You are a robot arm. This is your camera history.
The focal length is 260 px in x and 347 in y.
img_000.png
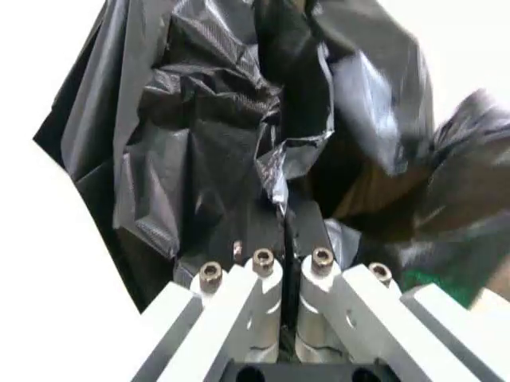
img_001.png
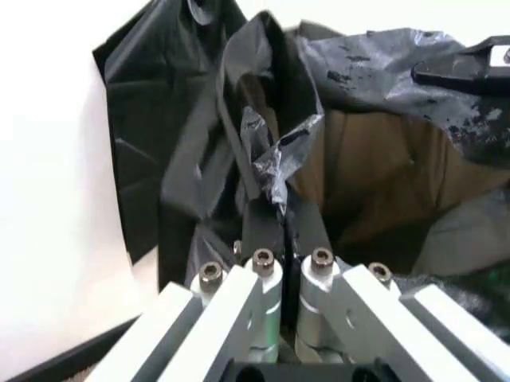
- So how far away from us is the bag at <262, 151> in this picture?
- 12cm
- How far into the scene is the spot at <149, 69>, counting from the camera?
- 38cm
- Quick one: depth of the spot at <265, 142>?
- 12cm
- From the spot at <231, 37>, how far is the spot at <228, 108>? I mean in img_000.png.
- 3cm
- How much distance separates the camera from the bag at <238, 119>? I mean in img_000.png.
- 14cm
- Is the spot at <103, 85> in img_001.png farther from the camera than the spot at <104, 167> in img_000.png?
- yes
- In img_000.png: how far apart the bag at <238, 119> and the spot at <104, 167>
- 14cm
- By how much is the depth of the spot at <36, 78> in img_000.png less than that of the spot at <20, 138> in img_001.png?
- 15cm
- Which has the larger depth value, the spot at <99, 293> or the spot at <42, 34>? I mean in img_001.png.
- the spot at <99, 293>
